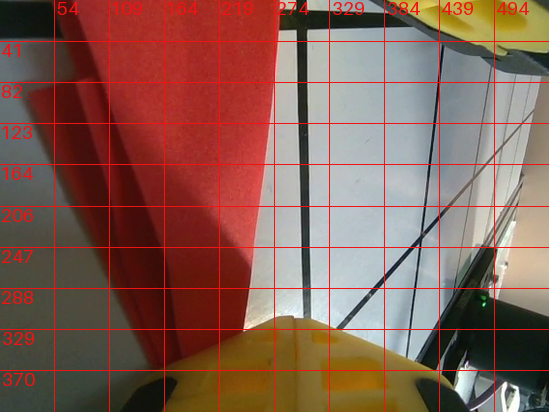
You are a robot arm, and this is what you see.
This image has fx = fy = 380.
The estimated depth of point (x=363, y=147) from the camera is 12 cm.
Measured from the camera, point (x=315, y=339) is 8 cm away.
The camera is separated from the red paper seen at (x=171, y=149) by 6 cm.
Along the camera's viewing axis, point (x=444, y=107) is 17 cm out.
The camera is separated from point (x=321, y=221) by 11 cm.
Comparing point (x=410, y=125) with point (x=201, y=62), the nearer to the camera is point (x=201, y=62).
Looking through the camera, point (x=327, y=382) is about 7 cm away.
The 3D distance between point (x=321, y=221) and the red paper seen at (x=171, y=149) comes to 6 cm.
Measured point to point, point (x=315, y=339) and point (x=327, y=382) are 1 cm apart.
